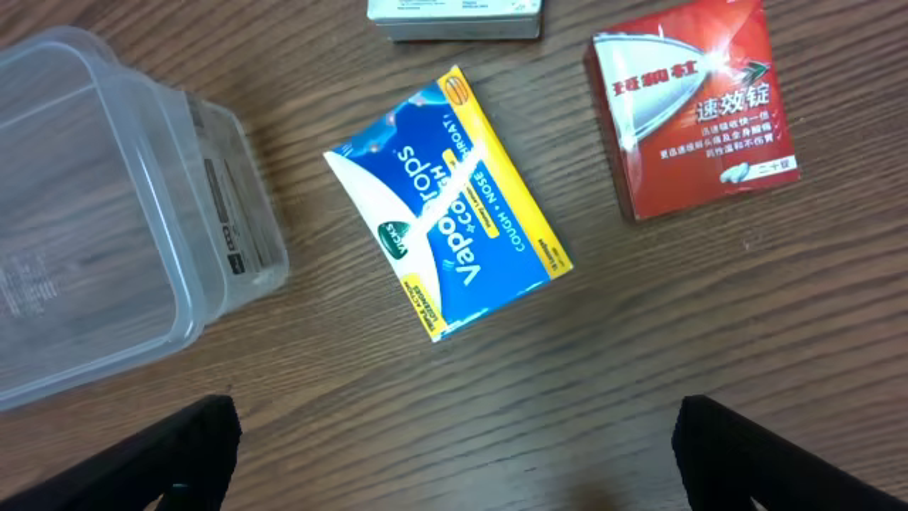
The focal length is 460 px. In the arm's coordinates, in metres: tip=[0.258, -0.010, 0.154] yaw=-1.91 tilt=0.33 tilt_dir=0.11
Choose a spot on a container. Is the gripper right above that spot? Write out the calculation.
Container: at (144, 249)
Where the gripper would land: (490, 288)
Offset right in the image ≈ -0.225 m
Offset up in the image ≈ 0.009 m
Image right, in the arm's axes = (cos(yaw), sin(yaw)) = (cos(-1.91), sin(-1.91)) = (-0.333, -0.943)
Image up, in the arm's axes = (-sin(yaw), cos(yaw)) = (0.943, -0.333)
Move = offset right × image right + offset up × image up = -0.225 × (-0.333, -0.943) + 0.009 × (0.943, -0.333) = (0.083, 0.209) m
Goal = tip + move = (0.258, -0.010) + (0.083, 0.209) = (0.341, 0.199) m
Distance to move = √(0.083² + 0.209²) = 0.225 m
Lined up (within 0.02 m)? 0.225 ≥ 0.02, so no
